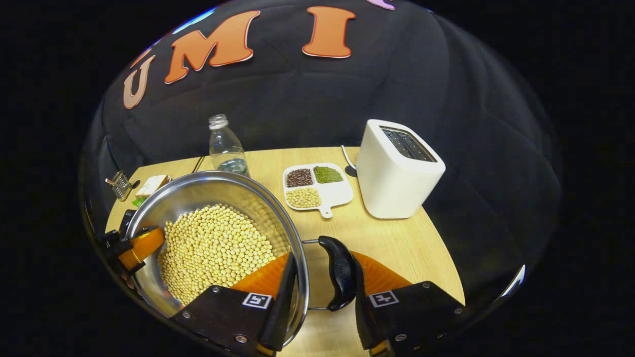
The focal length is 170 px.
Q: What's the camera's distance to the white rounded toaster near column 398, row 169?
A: approximately 227 millimeters
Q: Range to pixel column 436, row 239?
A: approximately 260 millimeters
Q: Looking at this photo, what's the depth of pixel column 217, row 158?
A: approximately 217 millimeters
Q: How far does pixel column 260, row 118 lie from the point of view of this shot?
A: approximately 478 millimeters
